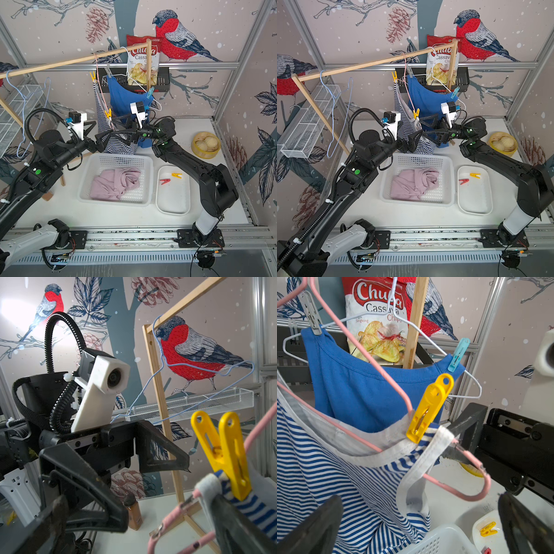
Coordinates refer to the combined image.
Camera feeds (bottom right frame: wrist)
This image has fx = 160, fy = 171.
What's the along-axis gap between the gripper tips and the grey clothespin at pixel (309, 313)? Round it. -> 9 in
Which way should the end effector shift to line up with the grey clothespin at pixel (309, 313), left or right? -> left
